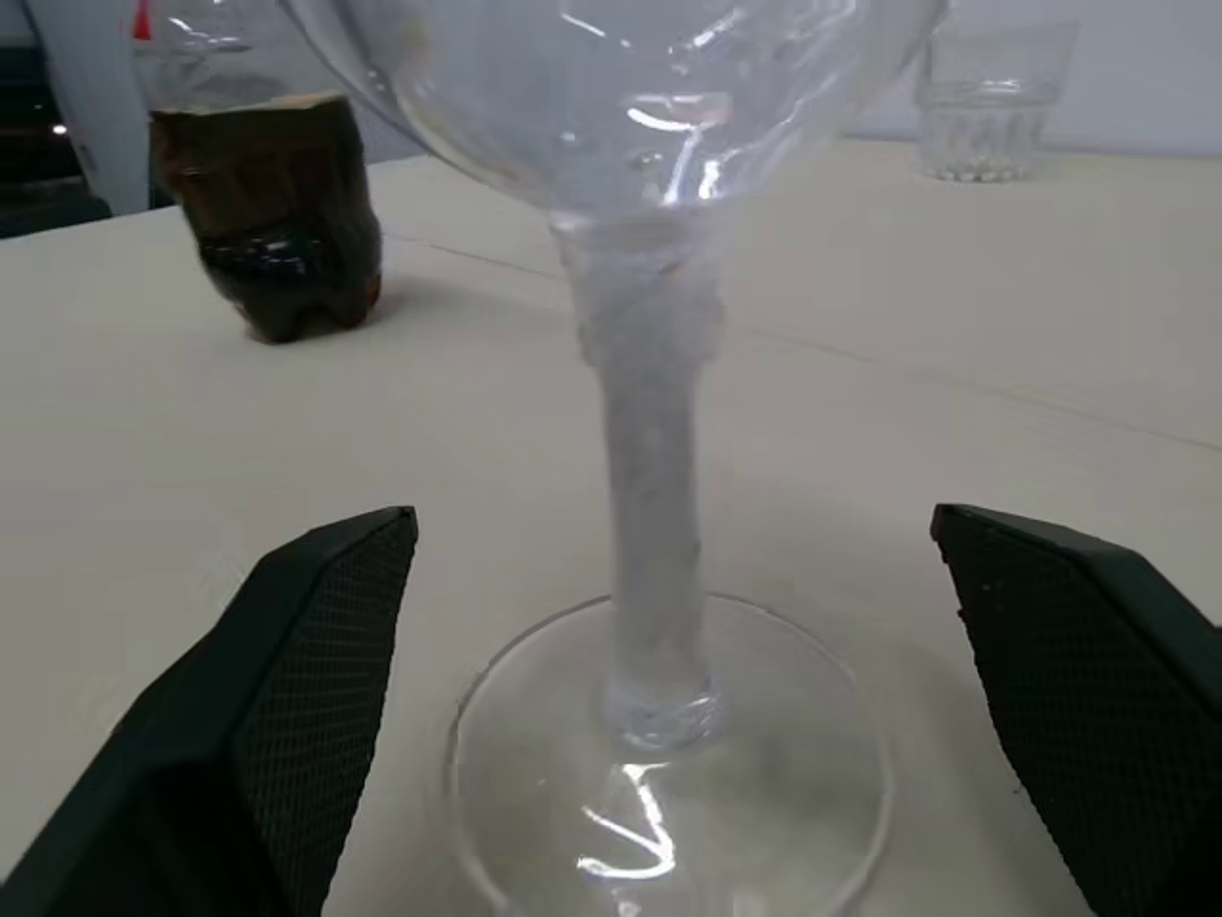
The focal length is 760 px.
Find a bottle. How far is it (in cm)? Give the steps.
Location: (260, 157)
Edge pixels: (163, 180), (359, 140)
Span in the image = √((359 - 163)² + (180 - 140)²) = 200 px
Real span ≈ 7.2 cm
Depth = focal length × real span / span in the image = 760 × 7.2 / 200 = 27.4 cm
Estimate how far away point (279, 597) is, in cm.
6.8
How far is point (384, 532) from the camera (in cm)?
8.9
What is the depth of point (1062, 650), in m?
0.073
